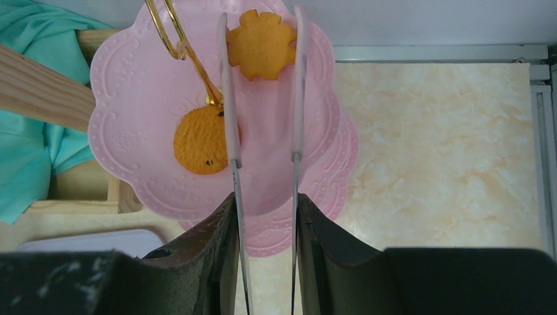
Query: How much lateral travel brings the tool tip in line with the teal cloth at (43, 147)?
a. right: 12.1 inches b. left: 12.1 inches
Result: b.
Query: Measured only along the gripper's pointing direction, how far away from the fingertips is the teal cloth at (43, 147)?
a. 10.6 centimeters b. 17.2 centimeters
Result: b.
